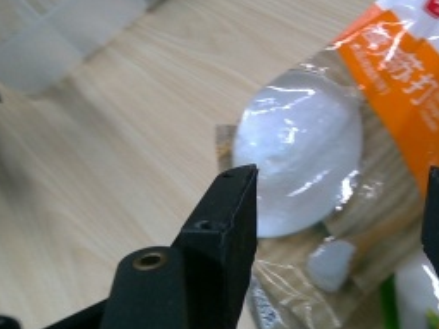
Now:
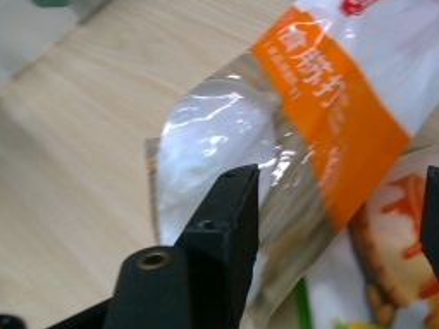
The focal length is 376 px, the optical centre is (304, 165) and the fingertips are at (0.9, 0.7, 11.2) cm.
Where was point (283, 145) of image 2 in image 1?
[370, 139]
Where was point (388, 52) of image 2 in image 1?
out of view
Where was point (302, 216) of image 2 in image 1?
[395, 208]
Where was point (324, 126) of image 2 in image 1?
[417, 123]
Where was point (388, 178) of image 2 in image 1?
out of view
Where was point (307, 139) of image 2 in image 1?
[397, 134]
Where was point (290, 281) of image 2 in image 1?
[381, 271]
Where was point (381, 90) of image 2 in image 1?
out of view
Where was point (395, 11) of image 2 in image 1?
out of view
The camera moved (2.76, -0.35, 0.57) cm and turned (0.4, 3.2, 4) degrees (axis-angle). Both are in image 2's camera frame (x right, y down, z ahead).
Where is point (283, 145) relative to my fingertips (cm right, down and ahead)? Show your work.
Match in image 1: (370, 139)
Lens distortion: small
With the camera's turn undone = (370, 139) rotated by (-0.4, -3.2, -4) degrees = (347, 138)
Parallax in x = 347 − 283 = 64 px
Pixels from centre = 347 − 304 = 43 px
Depth = (focal length × move right − pixels from centre × move ahead) ÷ parallax = (376 × 2.76 − 43 × 0.57) ÷ 64 = (1037.76 − 24.51) ÷ 64 = 1013.25 ÷ 64 = 15.8 cm
Right of the camera = (x − centre x) × depth ÷ focal length = (283 − 304) × 15.8 ÷ 376 = -0.9 cm
Down from the camera = (y − centre y) × depth ÷ focal length = (145 − 165) × 15.8 ÷ 376 = -0.8 cm
From the fingertips = (right, down, depth) − fingertips = (-0.9, -0.8, 15.8) − (0.9, 0.7, 11.2) = (-1.8, -1.5, 4.6) cm
Would closing now pinch that exact spot? no
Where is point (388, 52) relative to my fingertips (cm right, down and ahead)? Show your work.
Match in image 1: out of view, so can't triangulate
Depth by eye ≈ 14.0 cm
Right of the camera = (x − centre x) × depth ÷ focal length = (388 − 304) × 14.0 ÷ 376 = 3.1 cm
Down from the camera = (y − centre y) × depth ÷ focal length = (52 − 165) × 14.0 ÷ 376 = -4.2 cm
From the fingertips = (right, down, depth) − fingertips = (3.1, -4.2, 14.0) − (0.9, 0.7, 11.2) = (2.2, -4.9, 2.8) cm
Would closing now pinch that exact spot? no
